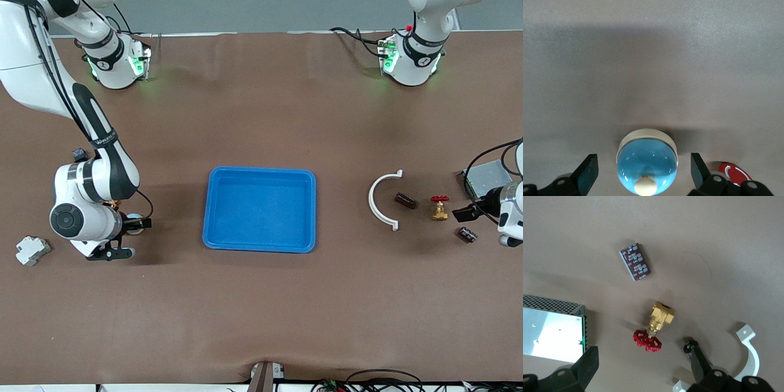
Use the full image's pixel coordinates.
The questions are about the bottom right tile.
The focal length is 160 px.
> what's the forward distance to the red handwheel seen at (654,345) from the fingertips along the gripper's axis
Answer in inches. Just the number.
3.4
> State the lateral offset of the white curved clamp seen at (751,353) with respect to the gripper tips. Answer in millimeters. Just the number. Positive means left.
-175
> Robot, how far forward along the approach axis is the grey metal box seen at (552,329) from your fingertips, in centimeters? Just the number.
8.7
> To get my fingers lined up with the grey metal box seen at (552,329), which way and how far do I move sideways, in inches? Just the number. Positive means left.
6.1
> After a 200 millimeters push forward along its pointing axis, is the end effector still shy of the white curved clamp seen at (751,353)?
No
